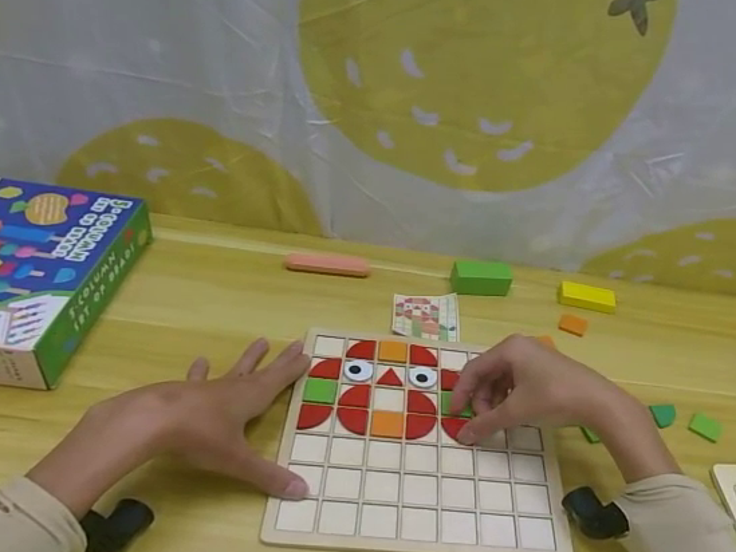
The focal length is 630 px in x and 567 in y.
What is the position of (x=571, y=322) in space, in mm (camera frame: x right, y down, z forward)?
(220, 56, 664)

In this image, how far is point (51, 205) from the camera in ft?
2.073

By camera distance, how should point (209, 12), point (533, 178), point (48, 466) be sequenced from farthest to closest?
point (533, 178), point (209, 12), point (48, 466)

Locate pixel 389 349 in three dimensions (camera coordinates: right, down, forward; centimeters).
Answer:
(2.1, 7.6, 59.4)

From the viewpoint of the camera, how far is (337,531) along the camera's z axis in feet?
1.490

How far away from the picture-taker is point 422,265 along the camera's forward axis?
2.332 feet

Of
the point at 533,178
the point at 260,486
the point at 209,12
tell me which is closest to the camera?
the point at 260,486

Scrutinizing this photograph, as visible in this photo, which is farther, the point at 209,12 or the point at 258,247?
the point at 258,247

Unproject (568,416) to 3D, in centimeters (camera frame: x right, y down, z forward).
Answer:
(14.4, 11.2, 44.2)

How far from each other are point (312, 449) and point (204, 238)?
12.15 inches

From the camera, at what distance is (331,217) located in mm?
713

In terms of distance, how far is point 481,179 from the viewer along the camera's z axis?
653 millimetres

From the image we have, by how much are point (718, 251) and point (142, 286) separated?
0.613 meters

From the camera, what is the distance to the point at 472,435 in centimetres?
51.7

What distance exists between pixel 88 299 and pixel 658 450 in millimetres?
475

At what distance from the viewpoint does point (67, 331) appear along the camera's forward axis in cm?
53.9

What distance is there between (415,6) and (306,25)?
0.100 metres

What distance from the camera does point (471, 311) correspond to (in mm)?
672

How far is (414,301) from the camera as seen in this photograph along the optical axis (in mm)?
660

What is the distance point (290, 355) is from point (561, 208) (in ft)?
1.090

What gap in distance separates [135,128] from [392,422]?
41.3 centimetres

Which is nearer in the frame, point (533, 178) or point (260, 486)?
point (260, 486)
